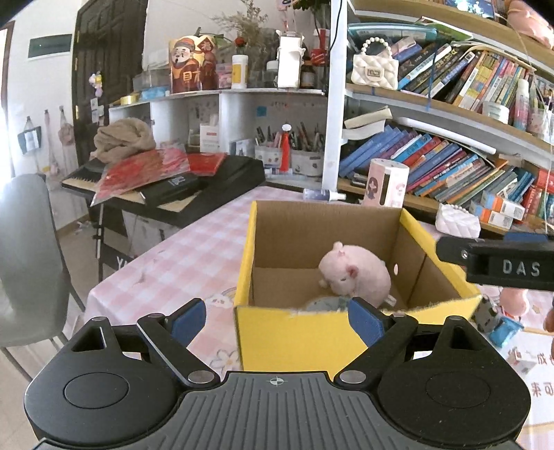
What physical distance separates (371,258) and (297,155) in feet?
2.08

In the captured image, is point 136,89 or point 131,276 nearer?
point 131,276

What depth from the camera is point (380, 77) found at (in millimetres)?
512

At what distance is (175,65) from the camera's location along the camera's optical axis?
0.74 meters

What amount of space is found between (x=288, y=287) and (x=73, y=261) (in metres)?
1.92

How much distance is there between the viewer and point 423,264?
0.999ft

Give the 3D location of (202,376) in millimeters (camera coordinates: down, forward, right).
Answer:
(36, 60, -20)

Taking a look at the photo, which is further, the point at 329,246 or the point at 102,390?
the point at 329,246

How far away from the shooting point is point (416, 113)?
0.62 meters

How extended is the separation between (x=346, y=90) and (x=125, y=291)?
0.68 m

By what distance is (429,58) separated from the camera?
18.32 inches

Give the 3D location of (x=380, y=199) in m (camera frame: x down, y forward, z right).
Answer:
(-0.076, 0.461, 0.193)

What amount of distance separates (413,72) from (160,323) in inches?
29.34

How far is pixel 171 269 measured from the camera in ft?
1.31

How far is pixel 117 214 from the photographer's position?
4.484 ft

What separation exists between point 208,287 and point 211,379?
325mm

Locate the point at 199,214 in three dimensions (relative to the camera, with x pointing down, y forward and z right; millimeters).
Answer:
(-60, 604, -191)

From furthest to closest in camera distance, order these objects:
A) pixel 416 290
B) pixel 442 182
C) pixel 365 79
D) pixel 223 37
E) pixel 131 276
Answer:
pixel 223 37
pixel 442 182
pixel 365 79
pixel 131 276
pixel 416 290

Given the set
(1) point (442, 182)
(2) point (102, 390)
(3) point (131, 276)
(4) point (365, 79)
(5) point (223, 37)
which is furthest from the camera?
(5) point (223, 37)

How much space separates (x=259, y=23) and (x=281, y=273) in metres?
0.83

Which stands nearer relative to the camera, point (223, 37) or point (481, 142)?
point (481, 142)

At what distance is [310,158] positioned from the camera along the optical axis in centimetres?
84.3

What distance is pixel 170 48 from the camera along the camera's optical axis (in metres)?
0.70
